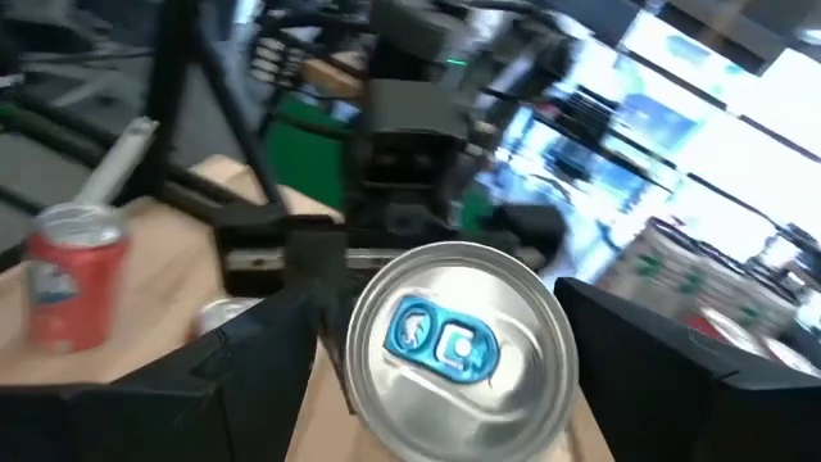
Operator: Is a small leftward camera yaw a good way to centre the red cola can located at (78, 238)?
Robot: yes
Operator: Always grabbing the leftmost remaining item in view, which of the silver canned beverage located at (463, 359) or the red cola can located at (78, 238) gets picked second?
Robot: the silver canned beverage
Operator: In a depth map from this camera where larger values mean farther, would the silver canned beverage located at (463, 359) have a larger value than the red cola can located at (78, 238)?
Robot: no
